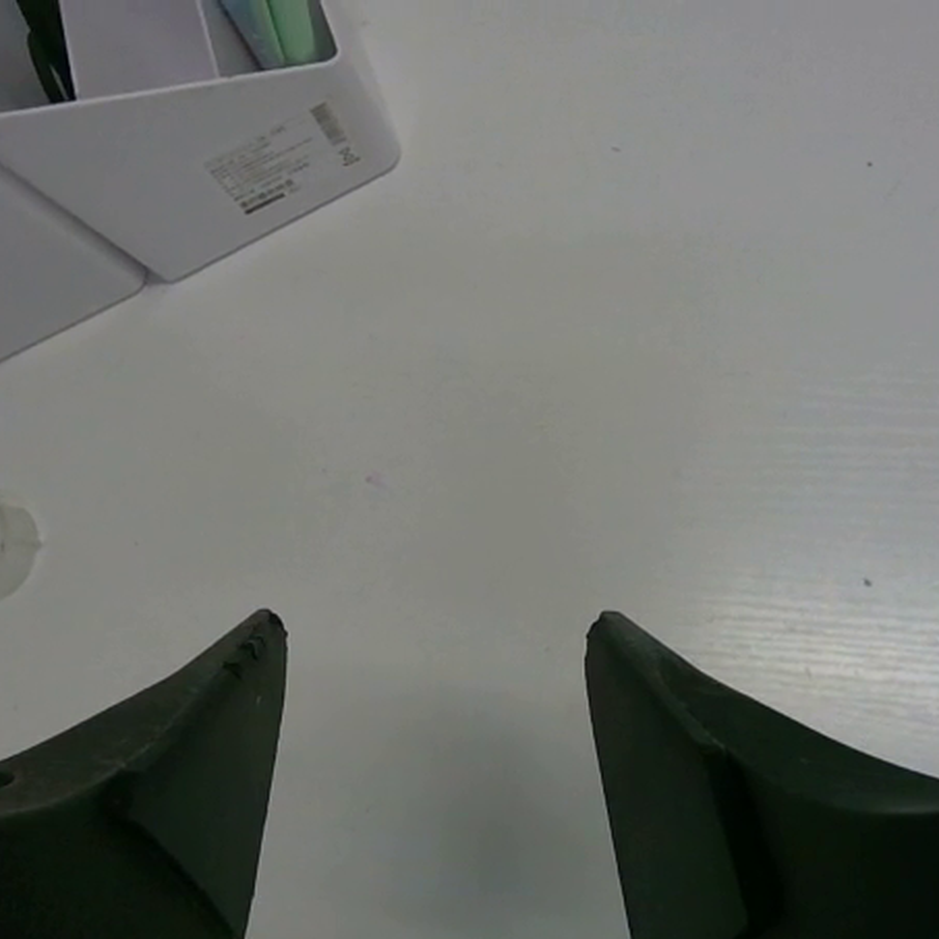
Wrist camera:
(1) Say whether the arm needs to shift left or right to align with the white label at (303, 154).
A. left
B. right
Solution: A
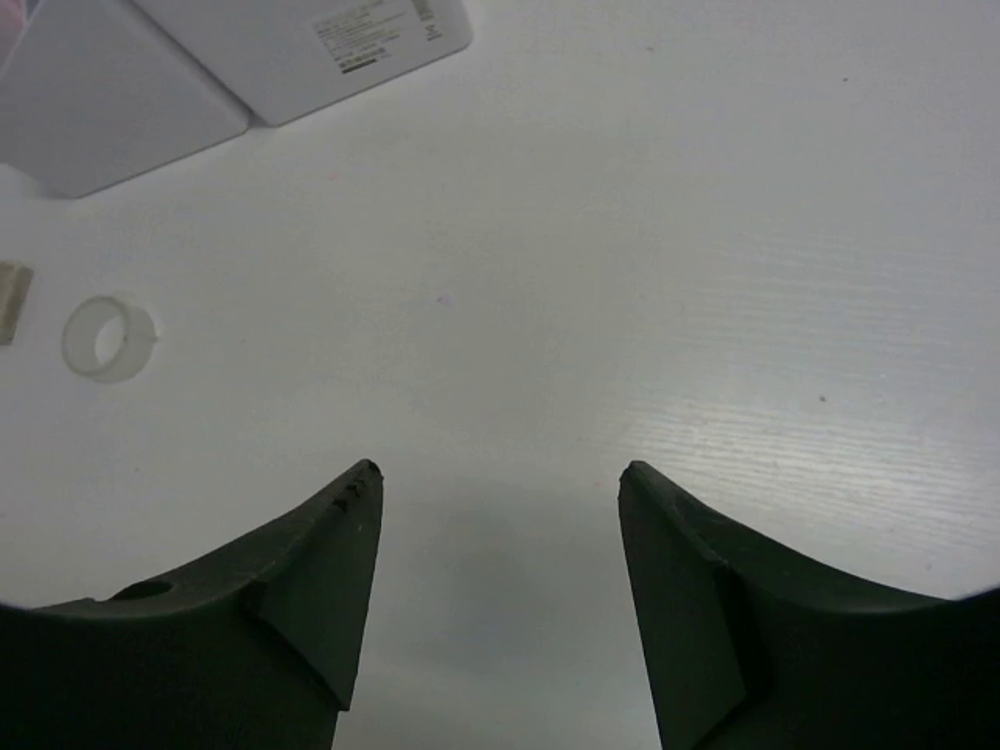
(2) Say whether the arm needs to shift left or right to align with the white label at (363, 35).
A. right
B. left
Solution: B
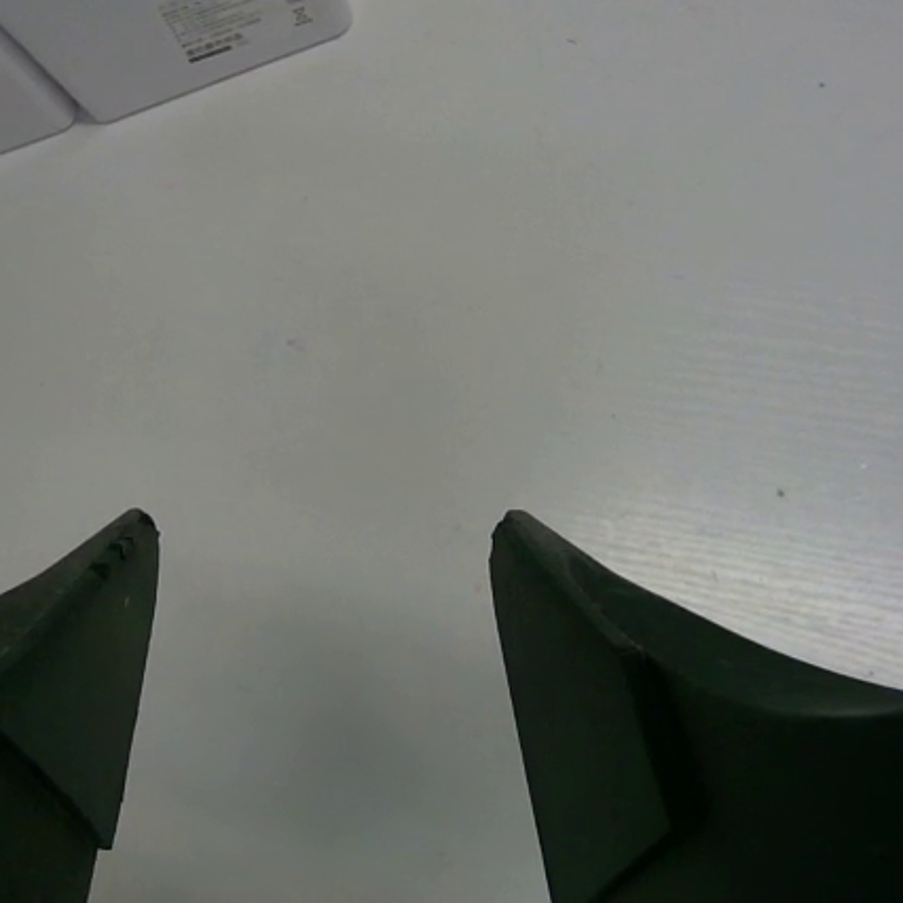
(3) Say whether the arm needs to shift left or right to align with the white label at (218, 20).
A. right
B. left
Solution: B
